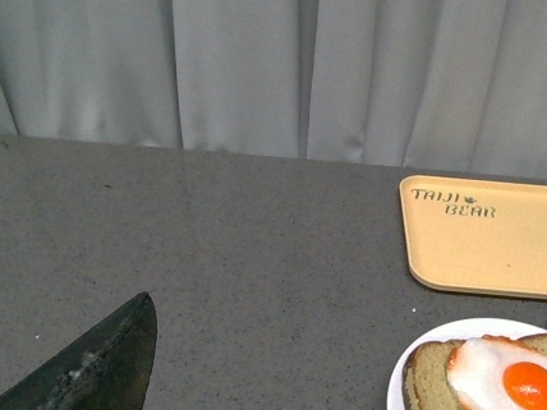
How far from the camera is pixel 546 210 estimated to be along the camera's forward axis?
643 mm

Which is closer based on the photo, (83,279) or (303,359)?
(303,359)

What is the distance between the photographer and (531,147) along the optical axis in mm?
695

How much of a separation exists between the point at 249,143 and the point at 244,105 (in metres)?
0.061

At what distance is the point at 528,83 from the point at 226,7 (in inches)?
15.95

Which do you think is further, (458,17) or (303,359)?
(458,17)

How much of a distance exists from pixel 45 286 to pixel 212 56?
0.364 meters

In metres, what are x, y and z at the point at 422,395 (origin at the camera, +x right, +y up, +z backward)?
(0.103, -0.131, -0.340)

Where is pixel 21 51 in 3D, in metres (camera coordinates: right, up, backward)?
(-0.358, 0.218, -0.764)

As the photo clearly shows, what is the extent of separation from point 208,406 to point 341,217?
1.001ft

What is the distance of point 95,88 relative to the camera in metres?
0.770

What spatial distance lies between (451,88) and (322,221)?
246mm

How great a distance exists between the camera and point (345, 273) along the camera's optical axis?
1.769 ft

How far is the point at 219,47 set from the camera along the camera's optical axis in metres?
0.697

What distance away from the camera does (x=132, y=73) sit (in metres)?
0.737

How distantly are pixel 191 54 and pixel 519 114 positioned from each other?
1.494ft

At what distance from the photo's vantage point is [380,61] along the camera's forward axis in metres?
0.664

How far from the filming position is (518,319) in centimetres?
47.7

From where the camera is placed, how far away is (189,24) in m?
0.686

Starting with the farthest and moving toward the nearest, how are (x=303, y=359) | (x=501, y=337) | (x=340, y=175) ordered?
(x=340, y=175) → (x=303, y=359) → (x=501, y=337)

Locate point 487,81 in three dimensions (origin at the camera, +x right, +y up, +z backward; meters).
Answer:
(0.279, 0.161, -0.645)

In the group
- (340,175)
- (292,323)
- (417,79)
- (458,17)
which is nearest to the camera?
(292,323)

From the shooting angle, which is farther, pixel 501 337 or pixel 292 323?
pixel 292 323
